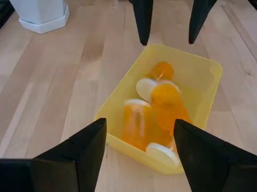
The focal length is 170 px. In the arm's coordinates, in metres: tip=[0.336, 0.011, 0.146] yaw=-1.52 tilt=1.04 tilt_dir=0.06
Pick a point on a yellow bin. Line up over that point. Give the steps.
Yellow bin: at (209, 66)
Where the gripper would land: (135, 186)
Gap right in the picture: about 0.124 m
Gap up in the picture: about 0.161 m
Picture right, in the arm's axes = (cos(yaw), sin(yaw)) = (cos(-1.52), sin(-1.52)) = (0.051, -0.999)
Picture up, in the arm's axes = (-sin(yaw), cos(yaw)) = (0.999, 0.051)
Move = gap right * picture right + gap up * picture up = 0.124 * (0.051, -0.999) + 0.161 * (0.999, 0.051) = (0.167, -0.116) m
Goal = tip + move = (0.336, 0.011) + (0.167, -0.116) = (0.503, -0.105) m
Length of the move = sqrt(0.167^2 + (-0.116)^2) = 0.203 m
Lined up before moving (within 0.02 m)? 0.203 >= 0.02, so no
